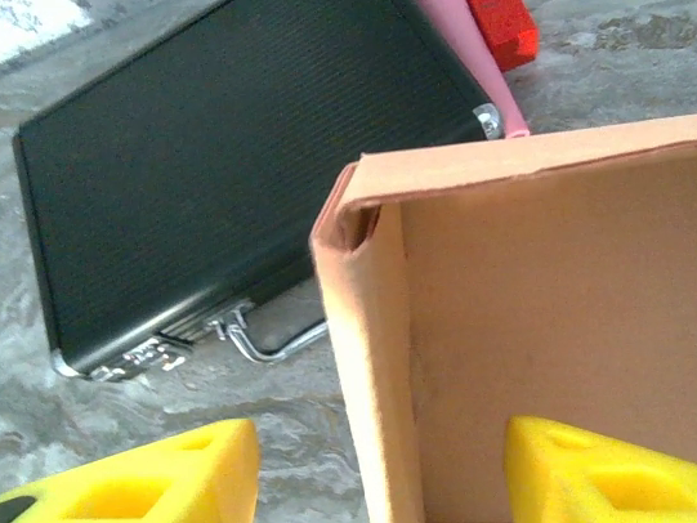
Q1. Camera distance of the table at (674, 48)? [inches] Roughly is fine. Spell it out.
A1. Twelve inches.

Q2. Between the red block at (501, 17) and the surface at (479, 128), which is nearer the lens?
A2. The surface at (479, 128).

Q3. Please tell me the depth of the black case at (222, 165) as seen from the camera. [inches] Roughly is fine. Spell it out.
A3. Twelve inches.

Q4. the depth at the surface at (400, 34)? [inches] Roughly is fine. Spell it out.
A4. Twelve inches.

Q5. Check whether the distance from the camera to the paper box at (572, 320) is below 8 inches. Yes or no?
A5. Yes.

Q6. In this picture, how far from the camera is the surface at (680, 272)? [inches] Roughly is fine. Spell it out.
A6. Five inches.

